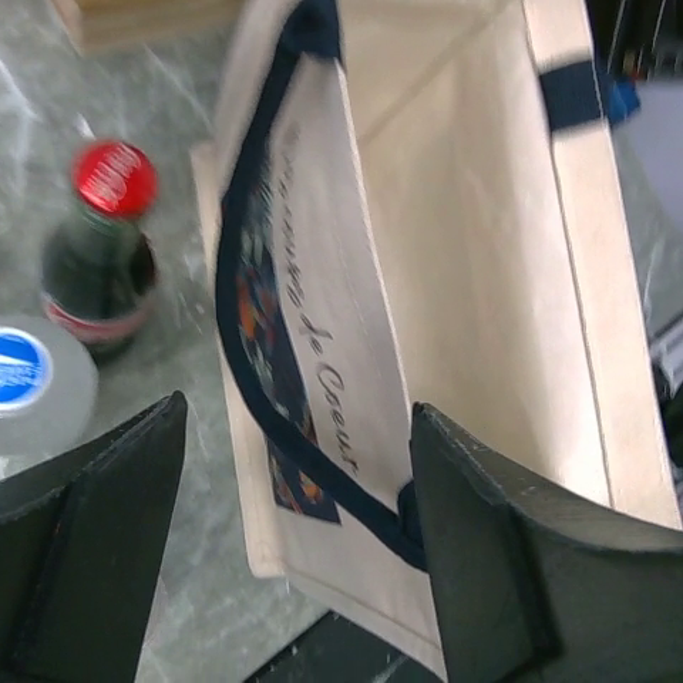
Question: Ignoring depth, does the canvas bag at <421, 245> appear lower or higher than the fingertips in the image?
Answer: In the image, the canvas bag at <421, 245> appears higher than the fingertips.

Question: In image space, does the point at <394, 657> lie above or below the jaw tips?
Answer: In the photo, the point at <394, 657> is below the jaw tips.

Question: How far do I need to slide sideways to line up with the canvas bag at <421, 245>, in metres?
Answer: I'd say 0.079 metres to the right.

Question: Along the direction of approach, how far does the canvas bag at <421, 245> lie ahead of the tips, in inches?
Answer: Close to 9.5 inches.

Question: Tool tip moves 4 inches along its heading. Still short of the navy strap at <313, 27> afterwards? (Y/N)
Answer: Y

